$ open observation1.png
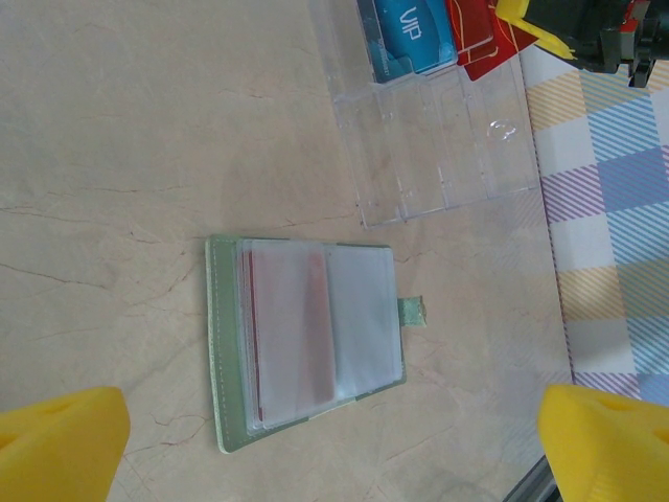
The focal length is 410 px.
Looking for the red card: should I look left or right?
right
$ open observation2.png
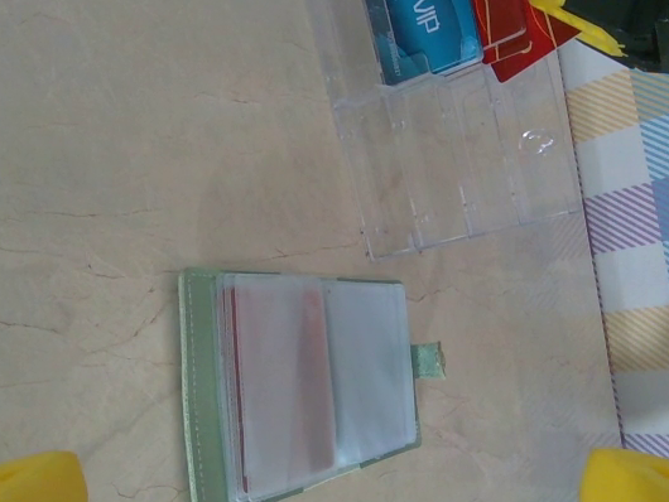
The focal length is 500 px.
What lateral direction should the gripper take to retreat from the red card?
left
